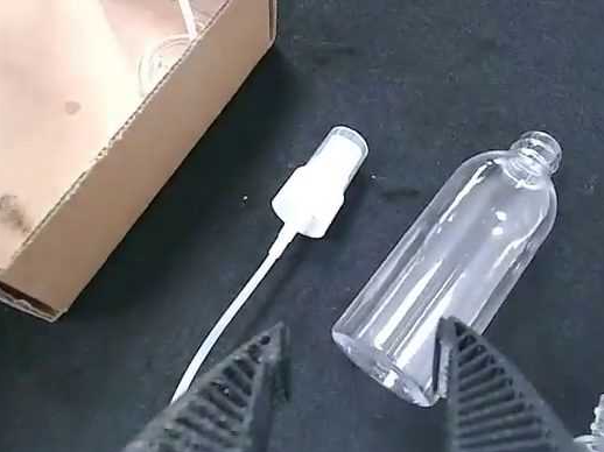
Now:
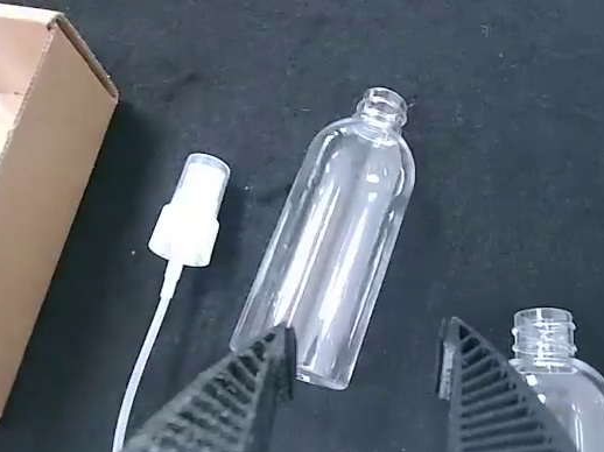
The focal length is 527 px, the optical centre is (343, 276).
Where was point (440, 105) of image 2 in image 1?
[577, 168]
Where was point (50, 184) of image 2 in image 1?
[193, 103]
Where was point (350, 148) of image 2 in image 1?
[494, 180]
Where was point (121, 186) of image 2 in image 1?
[251, 130]
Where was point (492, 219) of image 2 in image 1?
[595, 292]
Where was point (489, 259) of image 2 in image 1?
[582, 328]
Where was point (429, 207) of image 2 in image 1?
[541, 260]
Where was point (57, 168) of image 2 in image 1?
[204, 90]
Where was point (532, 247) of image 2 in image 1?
out of view
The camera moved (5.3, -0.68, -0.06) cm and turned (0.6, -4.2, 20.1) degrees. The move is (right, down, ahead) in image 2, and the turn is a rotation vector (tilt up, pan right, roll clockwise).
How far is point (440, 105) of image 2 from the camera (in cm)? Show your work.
Match in image 1: (577, 168)
Lens distortion: small
Corrected for the turn = (577, 168) rotated by (-0.6, 4.2, -20.1) degrees = (570, 87)
Disparity in x = 570 - 440 = 130 px
Pixels from centre = 570 - 343 = 227 px
Depth = (focal length × move right - pixels from centre × move ahead) / disparity = (527 × 5.3 - 227 × (-0.06)) / 130 = (2793.1 - (-13.62)) / 130 = 2806.72 / 130 = 21.6 cm
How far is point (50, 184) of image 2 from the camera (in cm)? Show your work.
Match in image 1: (193, 103)
Lens distortion: small
Corrected for the turn = (193, 103) rotated by (-0.6, 4.2, -20.1) degrees = (186, 167)
Disparity in x = 186 - 50 = 136 px
Pixels from centre = 186 - 343 = -157 px
Depth = (focal length × move right - pixels from centre × move ahead) / disparity = (527 × 5.3 - (-157) × (-0.06)) / 136 = (2793.1 - 9.42) / 136 = 2783.68 / 136 = 20.5 cm
